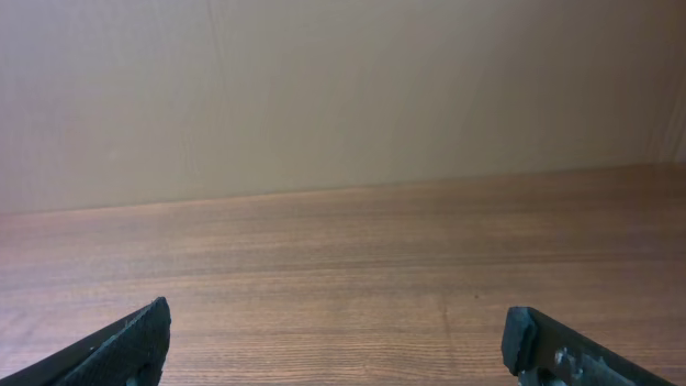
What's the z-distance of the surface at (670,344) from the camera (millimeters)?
Around 289 millimeters.
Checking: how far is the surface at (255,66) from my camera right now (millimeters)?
Around 553 millimeters.
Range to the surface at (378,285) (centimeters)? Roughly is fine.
Around 39 centimeters.
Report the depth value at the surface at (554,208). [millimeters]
Around 500 millimeters.
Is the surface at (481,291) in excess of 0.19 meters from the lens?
Yes.
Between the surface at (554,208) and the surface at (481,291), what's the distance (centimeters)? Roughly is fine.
Around 22 centimeters.
